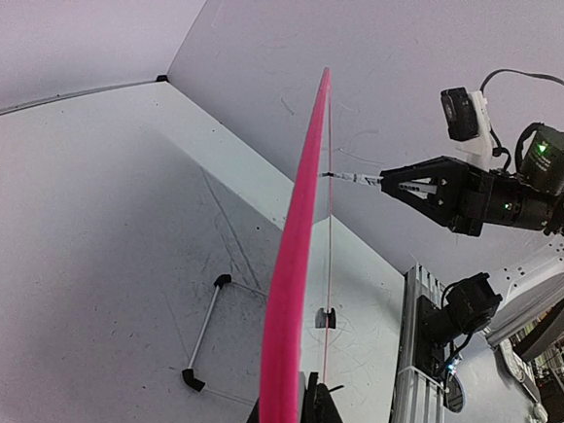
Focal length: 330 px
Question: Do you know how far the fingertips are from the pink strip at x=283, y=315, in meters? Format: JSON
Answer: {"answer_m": 0.05}

